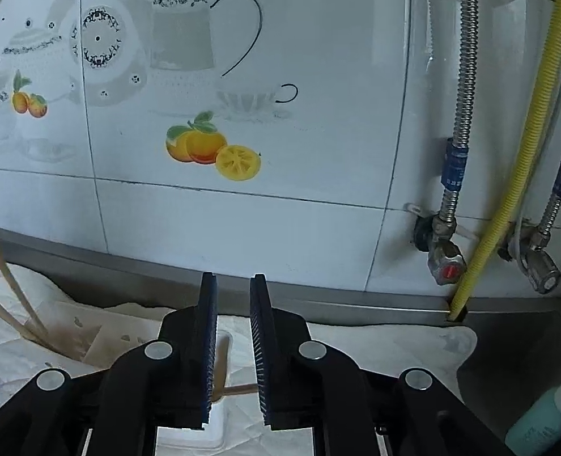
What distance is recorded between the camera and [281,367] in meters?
0.082

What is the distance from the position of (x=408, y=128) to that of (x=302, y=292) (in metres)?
0.215

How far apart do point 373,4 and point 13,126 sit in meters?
0.448

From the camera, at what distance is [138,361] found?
2.84 inches

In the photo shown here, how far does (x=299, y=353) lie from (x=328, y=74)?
270mm

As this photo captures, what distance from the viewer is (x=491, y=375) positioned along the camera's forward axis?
0.414 m

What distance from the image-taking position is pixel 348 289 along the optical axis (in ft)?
1.339

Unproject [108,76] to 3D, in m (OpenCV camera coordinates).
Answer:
(-0.176, -0.157, 0.307)

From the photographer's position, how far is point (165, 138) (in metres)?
0.338

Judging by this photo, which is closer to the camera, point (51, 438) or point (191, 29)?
point (51, 438)

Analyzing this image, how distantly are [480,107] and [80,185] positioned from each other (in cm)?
45.8

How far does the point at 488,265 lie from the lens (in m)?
0.367

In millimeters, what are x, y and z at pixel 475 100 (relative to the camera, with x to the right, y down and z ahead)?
(193, -115, 282)

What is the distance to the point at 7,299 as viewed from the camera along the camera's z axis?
1.428 feet

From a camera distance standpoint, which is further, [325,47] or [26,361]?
[26,361]

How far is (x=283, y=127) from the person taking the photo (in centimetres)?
32.2

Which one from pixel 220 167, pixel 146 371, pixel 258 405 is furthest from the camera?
pixel 258 405
